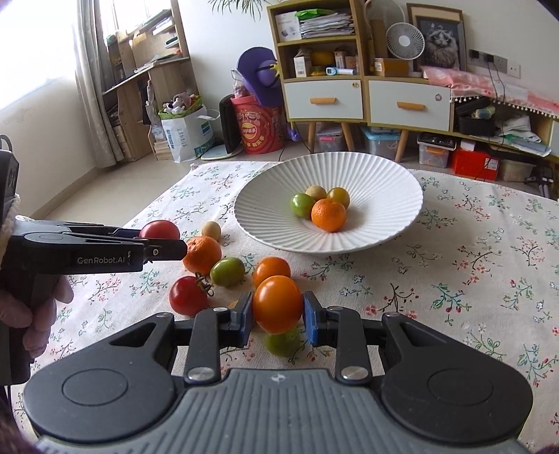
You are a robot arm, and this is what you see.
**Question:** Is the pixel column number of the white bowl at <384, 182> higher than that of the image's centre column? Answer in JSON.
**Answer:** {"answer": "yes"}

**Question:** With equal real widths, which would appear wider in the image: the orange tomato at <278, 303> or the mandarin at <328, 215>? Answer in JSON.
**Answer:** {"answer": "the orange tomato"}

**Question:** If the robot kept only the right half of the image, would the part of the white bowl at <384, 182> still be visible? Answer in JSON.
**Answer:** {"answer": "yes"}

